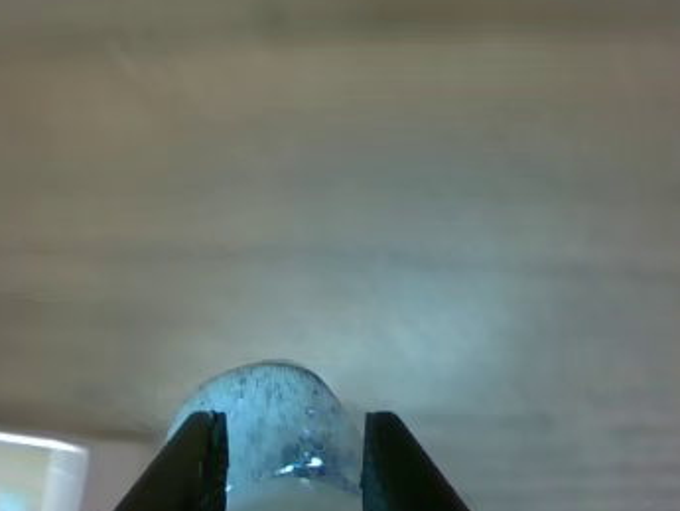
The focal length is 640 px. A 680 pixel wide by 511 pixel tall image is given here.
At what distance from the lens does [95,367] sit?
1.320 ft

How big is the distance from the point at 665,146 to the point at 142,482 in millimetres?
422

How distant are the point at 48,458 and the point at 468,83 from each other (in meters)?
0.364

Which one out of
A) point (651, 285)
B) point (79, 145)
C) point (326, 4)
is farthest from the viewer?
point (79, 145)

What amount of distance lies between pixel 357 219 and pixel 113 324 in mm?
173

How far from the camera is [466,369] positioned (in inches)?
15.19

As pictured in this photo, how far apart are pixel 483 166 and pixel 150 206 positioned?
0.225 m

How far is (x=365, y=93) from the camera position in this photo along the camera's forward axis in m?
0.443

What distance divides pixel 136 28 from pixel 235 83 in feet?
0.271

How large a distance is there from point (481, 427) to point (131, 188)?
0.275 m

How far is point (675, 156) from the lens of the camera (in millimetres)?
412

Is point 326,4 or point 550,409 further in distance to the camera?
point 326,4

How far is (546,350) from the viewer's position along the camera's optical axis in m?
0.385

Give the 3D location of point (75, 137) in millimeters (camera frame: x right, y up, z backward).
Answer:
(-195, 87, -452)

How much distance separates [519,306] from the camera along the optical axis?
0.393m

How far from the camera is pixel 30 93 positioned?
0.466 metres

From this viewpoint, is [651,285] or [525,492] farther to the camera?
[651,285]

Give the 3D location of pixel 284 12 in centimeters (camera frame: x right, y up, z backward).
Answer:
(-3.8, 16.6, -42.7)

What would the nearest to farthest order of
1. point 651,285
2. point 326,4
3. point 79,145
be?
point 651,285
point 326,4
point 79,145

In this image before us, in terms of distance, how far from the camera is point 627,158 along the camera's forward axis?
414 millimetres

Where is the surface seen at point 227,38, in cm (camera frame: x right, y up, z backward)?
(-8.3, 16.0, -45.8)

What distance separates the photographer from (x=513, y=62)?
0.440 m

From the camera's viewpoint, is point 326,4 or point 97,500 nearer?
point 97,500
